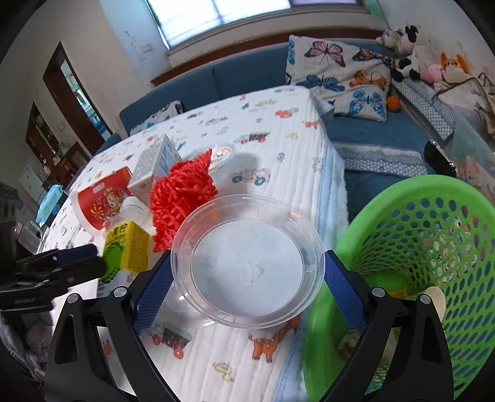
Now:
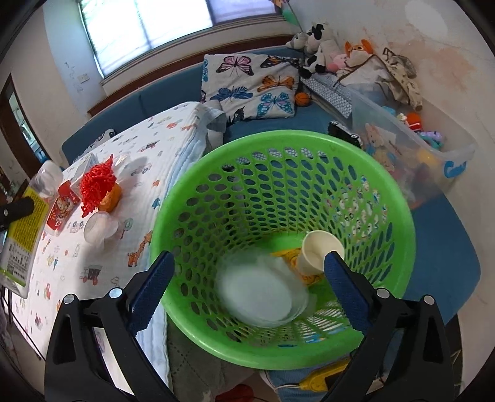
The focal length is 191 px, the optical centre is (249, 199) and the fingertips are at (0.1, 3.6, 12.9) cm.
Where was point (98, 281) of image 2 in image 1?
[185, 356]
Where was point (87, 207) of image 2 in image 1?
[166, 239]
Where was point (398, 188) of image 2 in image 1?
out of view
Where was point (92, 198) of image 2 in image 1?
[176, 227]
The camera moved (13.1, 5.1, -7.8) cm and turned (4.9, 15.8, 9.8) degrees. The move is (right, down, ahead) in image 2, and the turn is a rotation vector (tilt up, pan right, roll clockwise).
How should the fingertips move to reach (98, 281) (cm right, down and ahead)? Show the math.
In image 1: (185, 356)
Lens distortion: too large to triangulate
Estimated depth ≈ 16.6 cm
Right of the camera ≈ -18.8 cm
Down from the camera ≈ 10.3 cm
From the fingertips = (right, down, depth) - fingertips = (-18.8, 10.3, 16.6) - (0.1, 3.6, 12.9) = (-18.9, 6.7, 3.7) cm
Would the fingertips close on that exact spot? no
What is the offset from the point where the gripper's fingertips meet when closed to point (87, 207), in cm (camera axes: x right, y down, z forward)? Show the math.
In image 1: (166, 239)
Lens distortion: noticeable, but triangulation still works here
Without the rotation = (166, 239) rotated by (-4.9, -15.8, -9.8) degrees = (101, 287)
Disparity in y = 287 - 207 = 80 px
Pixels from centre = 287 - 199 = 88 px
Depth = (focal length * move down - pixels from centre * move ahead) / disparity = (191 * 5.1 - 88 * (-7.8)) / 80 = (974.1 - (-686.4)) / 80 = 1660.5 / 80 = 20.8 cm
Right of the camera ≈ -24.0 cm
Down from the camera ≈ 1.2 cm
From the fingertips = (right, down, depth) - fingertips = (-24.0, 1.2, 20.8) - (0.1, 3.6, 12.9) = (-24.1, -2.4, 7.9) cm
Would the fingertips close on that exact spot? no
